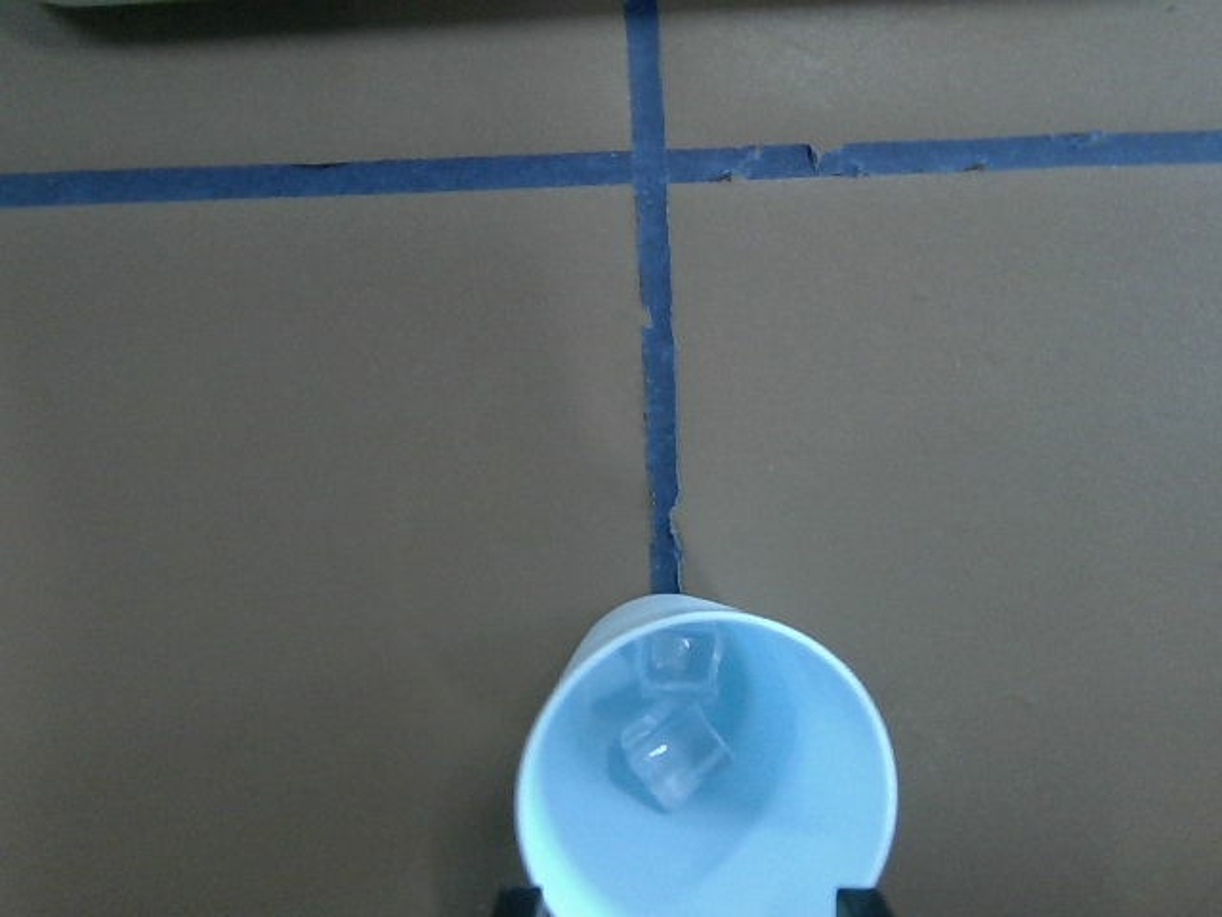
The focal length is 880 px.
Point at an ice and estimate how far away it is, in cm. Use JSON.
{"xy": [673, 746], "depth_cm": 25.1}
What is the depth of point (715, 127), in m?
0.259
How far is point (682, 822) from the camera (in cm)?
23.6
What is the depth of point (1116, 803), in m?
0.264
